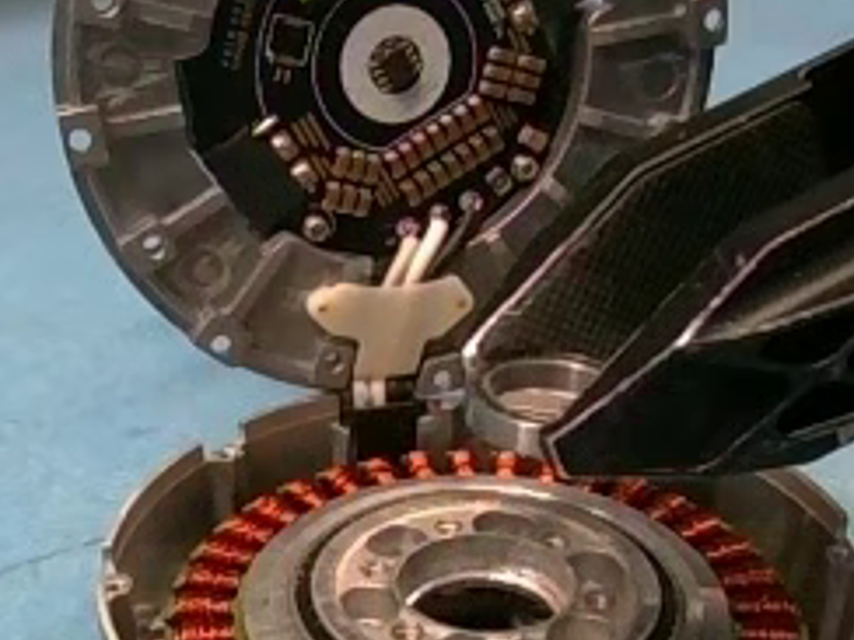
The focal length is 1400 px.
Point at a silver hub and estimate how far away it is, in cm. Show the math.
Position in the image: (470, 620)
Opposite edges: (243, 620), (729, 620)
Size in pixels = 729 - 243 = 486 px
Actual size ≈ 5.5 cm
Distance = focal length · actual size / size in pixels = 1400 · 5.5 / 486 = 15.8 cm
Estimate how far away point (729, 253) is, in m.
0.14
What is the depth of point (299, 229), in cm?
18.2
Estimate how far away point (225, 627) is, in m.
0.16
